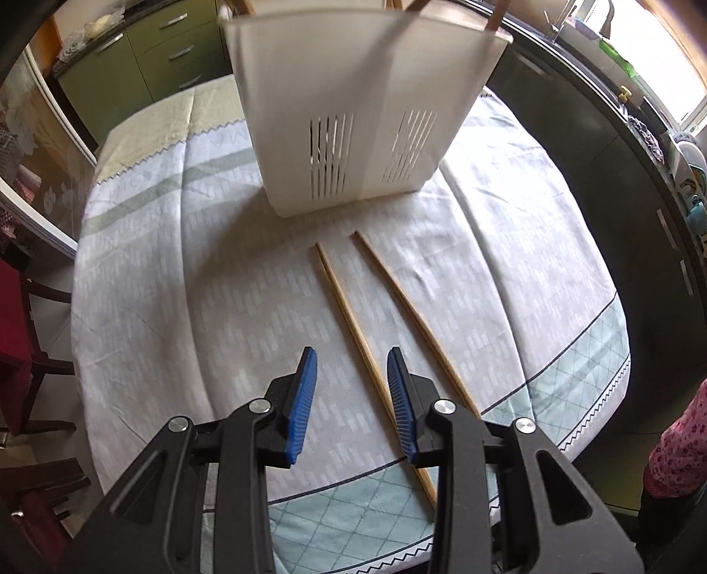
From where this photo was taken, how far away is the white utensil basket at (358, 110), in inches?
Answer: 4.6 inches.
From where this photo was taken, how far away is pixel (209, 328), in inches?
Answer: 6.9 inches.
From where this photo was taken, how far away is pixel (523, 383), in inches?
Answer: 7.3 inches.
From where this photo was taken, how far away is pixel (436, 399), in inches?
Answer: 3.2 inches.
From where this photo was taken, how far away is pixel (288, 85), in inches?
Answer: 3.6 inches.
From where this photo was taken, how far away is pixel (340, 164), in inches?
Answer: 6.3 inches.
